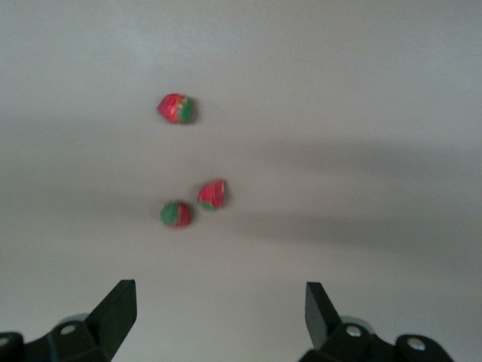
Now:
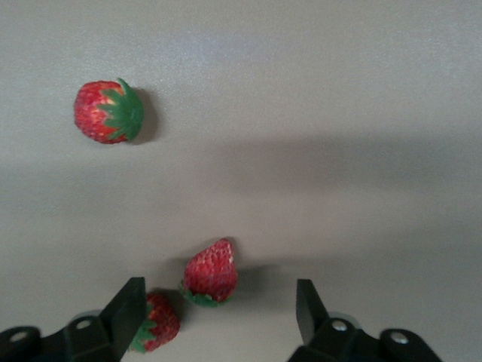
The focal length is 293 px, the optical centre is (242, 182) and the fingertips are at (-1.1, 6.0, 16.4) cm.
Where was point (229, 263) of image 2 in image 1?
[221, 192]
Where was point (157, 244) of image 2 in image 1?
[186, 177]
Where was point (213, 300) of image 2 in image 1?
[212, 206]
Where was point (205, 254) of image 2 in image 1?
[210, 186]
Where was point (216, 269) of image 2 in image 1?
[215, 193]
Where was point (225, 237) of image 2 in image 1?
[222, 179]
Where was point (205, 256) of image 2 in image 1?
[210, 186]
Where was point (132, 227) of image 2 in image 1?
[175, 166]
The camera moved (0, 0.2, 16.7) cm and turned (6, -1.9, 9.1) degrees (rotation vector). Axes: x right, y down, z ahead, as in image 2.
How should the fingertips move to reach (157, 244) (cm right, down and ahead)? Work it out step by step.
Match in image 1: (186, 177)
Lens distortion: small
Without the rotation = (186, 177) rotated by (-6, 1.9, -9.1) degrees = (198, 216)
Parallax in x = 198 - 157 = 41 px
Pixels from centre = 198 - 242 = -44 px
Depth = (focal length * move right - pixels from centre * move ahead) / parallax = (293 * 0 - (-44) * 16.7) / 41 = (0 - (-734.8)) / 41 = 734.8 / 41 = 17.9 cm
Right of the camera = (x - centre x) * depth / focal length = (157 - 242) * 17.9 / 293 = -5.2 cm
Down from the camera = (y - centre y) * depth / focal length = (244 - 182) * 17.9 / 293 = 3.8 cm
From the fingertips = (right, down, depth) - fingertips = (-5.2, 3.8, 17.9) - (-1.1, 6.0, 16.4) = (-4.1, -2.2, 1.5) cm
Would closing now pinch that exact spot? no
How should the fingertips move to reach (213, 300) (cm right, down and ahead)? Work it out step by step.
Match in image 1: (212, 206)
Lens distortion: small
Without the rotation = (212, 206) rotated by (-6, 1.9, -9.1) degrees = (228, 241)
Parallax in y = 241 - 300 = -59 px
Pixels from centre = 241 - 182 = 59 px
Depth = (focal length * move down - pixels from centre * move ahead) / parallax = (293 * 0.2 - 59 * 16.7) / (-59) = (58.6 - 985.3) / (-59) = -926.7 / (-59) = 15.7 cm
Right of the camera = (x - centre x) * depth / focal length = (213 - 242) * 15.7 / 293 = -1.6 cm
Down from the camera = (y - centre y) * depth / focal length = (300 - 182) * 15.7 / 293 = 6.3 cm
From the fingertips = (right, down, depth) - fingertips = (-1.6, 6.3, 15.7) - (-1.1, 6.0, 16.4) = (-0.5, 0.3, -0.7) cm
Would closing now pinch that exact spot? yes
